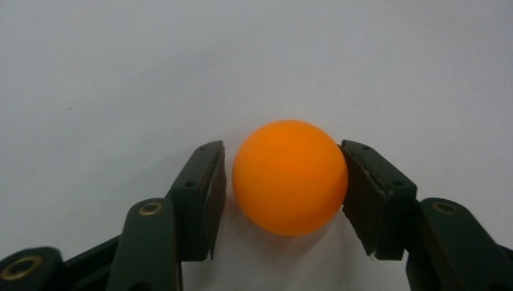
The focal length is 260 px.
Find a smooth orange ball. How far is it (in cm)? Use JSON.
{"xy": [289, 178], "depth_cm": 7.0}
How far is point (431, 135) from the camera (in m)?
0.136
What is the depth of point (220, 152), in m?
0.092
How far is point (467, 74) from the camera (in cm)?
15.9
